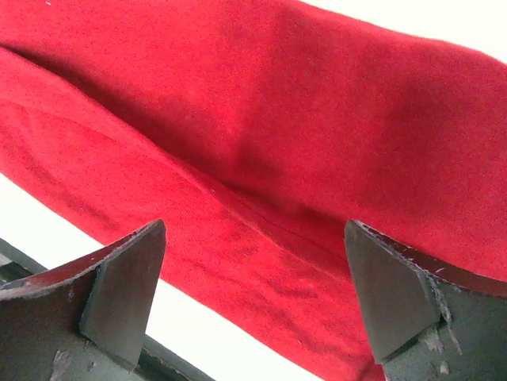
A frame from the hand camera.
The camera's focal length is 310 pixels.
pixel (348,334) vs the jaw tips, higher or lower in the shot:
lower
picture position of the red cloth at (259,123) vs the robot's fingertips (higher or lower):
higher
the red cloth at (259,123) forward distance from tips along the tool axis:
6.1 cm
